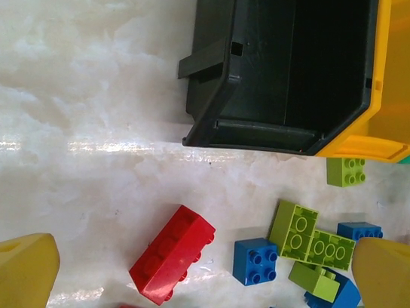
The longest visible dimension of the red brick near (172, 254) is 6.3 cm.
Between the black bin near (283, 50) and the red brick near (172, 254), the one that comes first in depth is the red brick.
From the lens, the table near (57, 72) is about 19.2 cm away.
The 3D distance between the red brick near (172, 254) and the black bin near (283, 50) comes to 19.8 cm.
